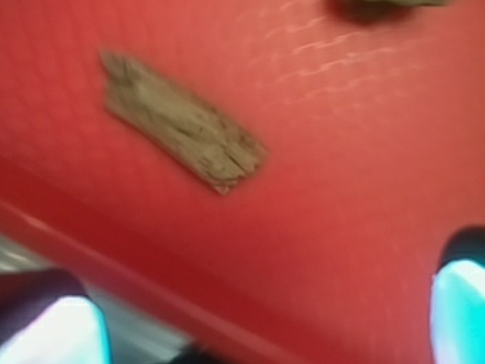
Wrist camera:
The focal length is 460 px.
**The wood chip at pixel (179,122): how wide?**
0.024 m

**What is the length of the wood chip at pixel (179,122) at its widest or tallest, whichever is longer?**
0.074 m

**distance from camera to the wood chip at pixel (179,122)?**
0.181 m

